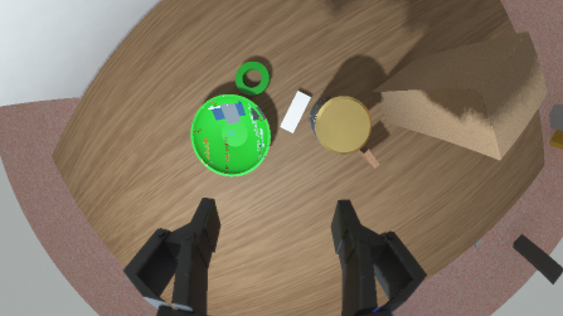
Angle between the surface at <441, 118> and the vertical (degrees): 0 degrees
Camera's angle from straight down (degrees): 15 degrees
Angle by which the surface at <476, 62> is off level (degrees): 90 degrees
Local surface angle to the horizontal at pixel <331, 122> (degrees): 0 degrees
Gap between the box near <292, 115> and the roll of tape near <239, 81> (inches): 1.9 inches
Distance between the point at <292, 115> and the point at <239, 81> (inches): 4.1 inches
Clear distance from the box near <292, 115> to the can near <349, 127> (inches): 0.4 inches
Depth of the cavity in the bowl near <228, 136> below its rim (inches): 1.4 inches
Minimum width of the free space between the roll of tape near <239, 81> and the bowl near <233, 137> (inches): 0.5 inches
